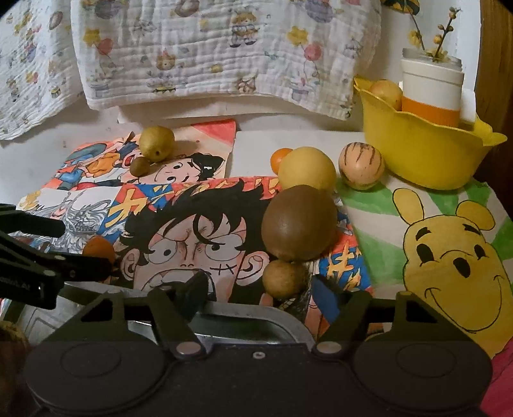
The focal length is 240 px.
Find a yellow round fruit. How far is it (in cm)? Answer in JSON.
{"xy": [306, 170], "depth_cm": 20.8}
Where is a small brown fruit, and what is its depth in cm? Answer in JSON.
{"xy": [284, 277], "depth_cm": 16.2}
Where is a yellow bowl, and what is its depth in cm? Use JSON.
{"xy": [423, 148], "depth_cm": 19.9}
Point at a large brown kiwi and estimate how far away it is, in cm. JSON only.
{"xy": [298, 223], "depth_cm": 17.0}
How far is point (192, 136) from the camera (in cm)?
37.7
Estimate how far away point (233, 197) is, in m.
0.25
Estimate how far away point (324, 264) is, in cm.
18.0
